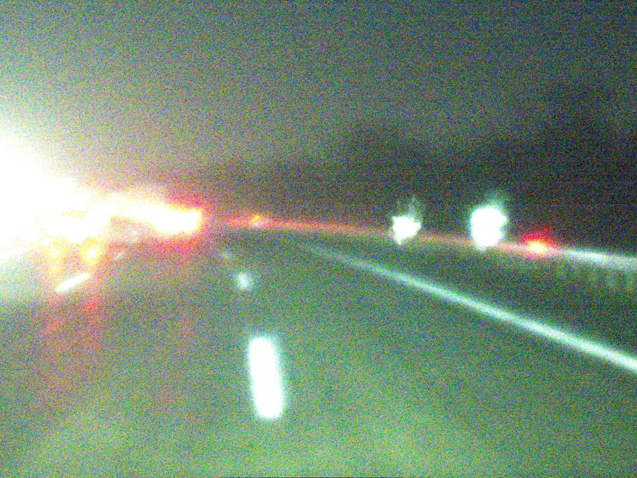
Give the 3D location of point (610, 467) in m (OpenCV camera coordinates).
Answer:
(1.78, 1.38, 8.32)

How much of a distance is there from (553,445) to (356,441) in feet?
4.33

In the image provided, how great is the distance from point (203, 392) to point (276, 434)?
1.79 metres

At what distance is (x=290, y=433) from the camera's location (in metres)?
9.51

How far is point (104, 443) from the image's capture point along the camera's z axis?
30.1ft

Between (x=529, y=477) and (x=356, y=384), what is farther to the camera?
(x=356, y=384)

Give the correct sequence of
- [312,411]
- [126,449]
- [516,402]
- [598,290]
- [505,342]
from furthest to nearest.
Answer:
[598,290]
[505,342]
[516,402]
[312,411]
[126,449]

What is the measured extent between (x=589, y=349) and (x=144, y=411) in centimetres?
682

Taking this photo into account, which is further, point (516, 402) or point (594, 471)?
point (516, 402)

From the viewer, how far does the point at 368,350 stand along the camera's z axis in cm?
1549

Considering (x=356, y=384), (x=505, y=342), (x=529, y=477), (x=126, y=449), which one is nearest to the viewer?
(x=529, y=477)

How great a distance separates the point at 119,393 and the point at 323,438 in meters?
2.93

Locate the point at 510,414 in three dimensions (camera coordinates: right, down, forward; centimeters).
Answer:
(147, 133, 1045)

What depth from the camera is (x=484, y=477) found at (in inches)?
317

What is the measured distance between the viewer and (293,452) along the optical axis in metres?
8.80

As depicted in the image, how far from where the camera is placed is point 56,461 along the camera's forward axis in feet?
28.3

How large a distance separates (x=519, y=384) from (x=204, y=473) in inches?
203

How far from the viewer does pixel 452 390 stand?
38.3 ft

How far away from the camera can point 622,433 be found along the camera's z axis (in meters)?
9.70

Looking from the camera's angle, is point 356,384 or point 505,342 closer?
point 356,384

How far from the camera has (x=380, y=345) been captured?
1582cm

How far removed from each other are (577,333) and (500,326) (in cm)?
135

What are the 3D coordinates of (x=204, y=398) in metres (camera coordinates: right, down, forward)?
(-0.95, 1.31, 11.27)
